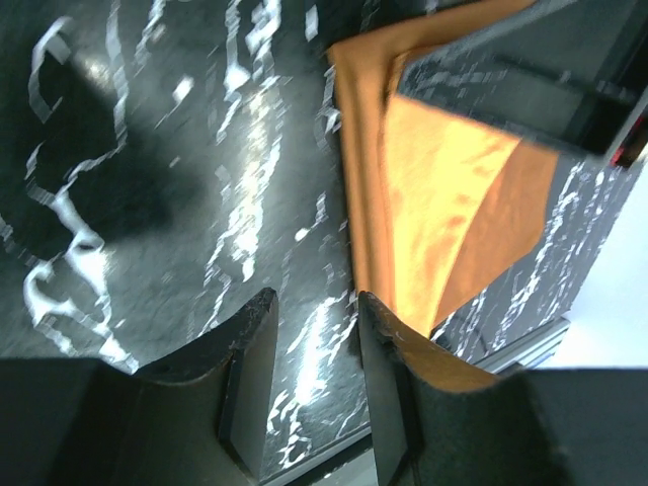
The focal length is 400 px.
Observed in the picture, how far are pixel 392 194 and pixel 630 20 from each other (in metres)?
0.12

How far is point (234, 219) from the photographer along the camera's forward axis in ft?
0.57

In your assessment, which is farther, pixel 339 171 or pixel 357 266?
pixel 357 266

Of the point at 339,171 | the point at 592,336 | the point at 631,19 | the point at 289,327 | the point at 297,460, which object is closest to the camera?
the point at 631,19

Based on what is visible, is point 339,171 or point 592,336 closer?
point 339,171

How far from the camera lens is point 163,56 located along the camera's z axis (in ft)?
0.42

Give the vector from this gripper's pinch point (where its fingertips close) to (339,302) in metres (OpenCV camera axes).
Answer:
(0.011, 0.016, 0.101)

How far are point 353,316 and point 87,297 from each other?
0.16m

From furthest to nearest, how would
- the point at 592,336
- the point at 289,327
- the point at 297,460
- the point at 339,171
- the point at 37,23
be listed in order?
the point at 592,336, the point at 297,460, the point at 289,327, the point at 339,171, the point at 37,23

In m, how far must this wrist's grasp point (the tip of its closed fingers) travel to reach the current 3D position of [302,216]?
0.06

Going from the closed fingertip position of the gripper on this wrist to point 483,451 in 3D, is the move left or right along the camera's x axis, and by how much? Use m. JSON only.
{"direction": "right", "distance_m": 0.020}

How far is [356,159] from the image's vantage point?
0.20m

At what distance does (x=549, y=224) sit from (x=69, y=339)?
446mm

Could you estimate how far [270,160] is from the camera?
0.17m

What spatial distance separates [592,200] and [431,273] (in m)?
0.34

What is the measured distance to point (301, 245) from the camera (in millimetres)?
207

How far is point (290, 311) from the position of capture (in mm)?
223

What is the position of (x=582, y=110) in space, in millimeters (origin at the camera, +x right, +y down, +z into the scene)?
(94, -50, 143)

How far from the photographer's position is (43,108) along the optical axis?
0.12 meters

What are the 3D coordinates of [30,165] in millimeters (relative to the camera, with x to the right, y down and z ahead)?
(-90, -25, 120)

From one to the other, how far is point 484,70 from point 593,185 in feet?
1.38

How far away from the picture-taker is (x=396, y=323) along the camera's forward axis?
0.353ft

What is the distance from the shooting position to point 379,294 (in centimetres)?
24.5

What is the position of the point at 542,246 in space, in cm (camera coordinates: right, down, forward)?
(24.7, 0.0, 44.6)

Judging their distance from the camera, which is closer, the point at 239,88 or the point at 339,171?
the point at 239,88

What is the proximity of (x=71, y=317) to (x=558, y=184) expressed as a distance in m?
0.43

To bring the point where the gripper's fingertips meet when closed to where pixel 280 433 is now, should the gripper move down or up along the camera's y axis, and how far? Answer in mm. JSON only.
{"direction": "down", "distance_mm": 111}
